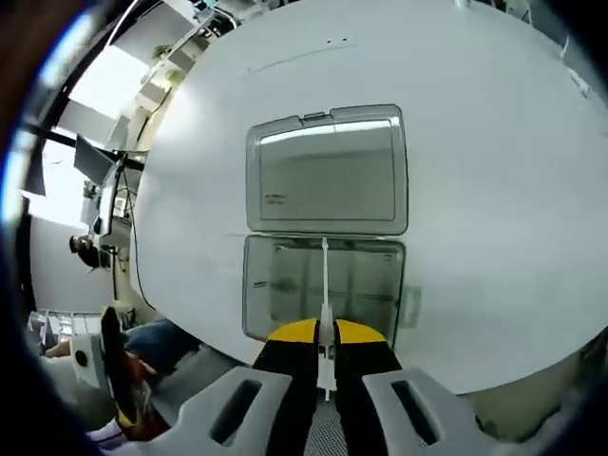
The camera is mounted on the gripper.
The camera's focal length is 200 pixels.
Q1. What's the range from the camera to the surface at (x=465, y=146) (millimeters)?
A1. Around 180 mm

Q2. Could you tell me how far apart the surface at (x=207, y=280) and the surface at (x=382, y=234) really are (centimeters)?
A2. Around 27.2 cm

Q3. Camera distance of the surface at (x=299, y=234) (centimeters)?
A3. Around 19.7 cm

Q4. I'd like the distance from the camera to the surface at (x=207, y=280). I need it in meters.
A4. Around 0.281 m

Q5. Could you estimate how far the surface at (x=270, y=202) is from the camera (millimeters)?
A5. Around 205 mm

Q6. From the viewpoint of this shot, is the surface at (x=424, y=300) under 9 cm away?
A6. No

